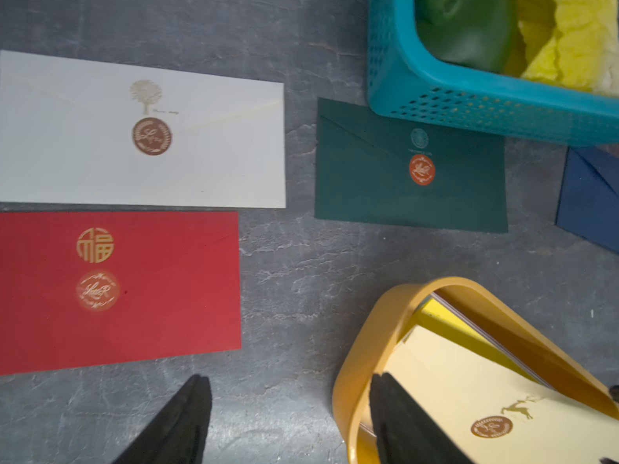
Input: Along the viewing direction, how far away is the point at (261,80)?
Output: It's 24.2 centimetres away.
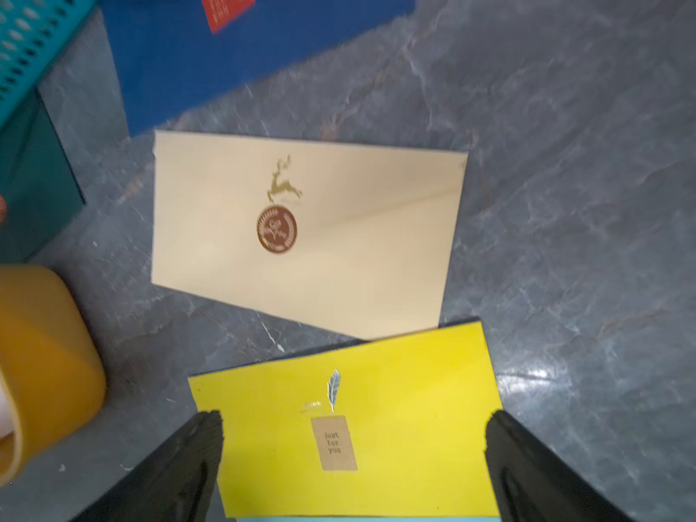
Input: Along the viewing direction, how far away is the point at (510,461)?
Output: It's 8.1 centimetres away.
